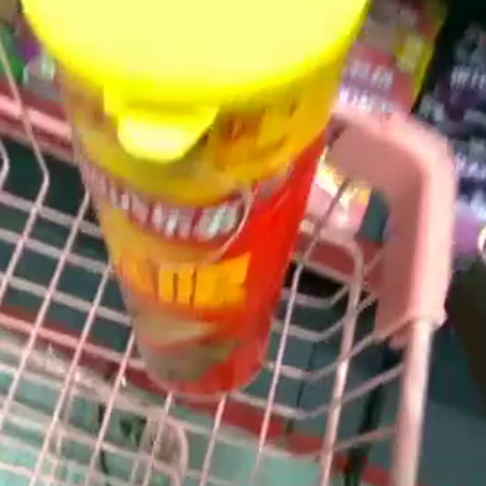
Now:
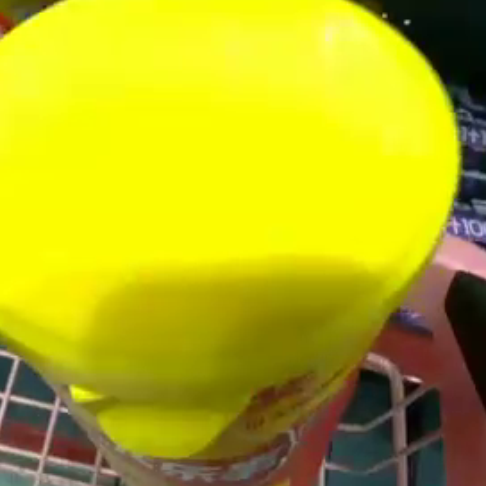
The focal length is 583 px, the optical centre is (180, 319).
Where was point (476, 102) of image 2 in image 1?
out of view
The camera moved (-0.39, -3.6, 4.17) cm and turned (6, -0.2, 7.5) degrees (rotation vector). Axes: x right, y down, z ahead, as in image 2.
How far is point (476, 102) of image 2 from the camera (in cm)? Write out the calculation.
In image 1: out of view, so can't triangulate
Estimated depth ≈ 50.2 cm
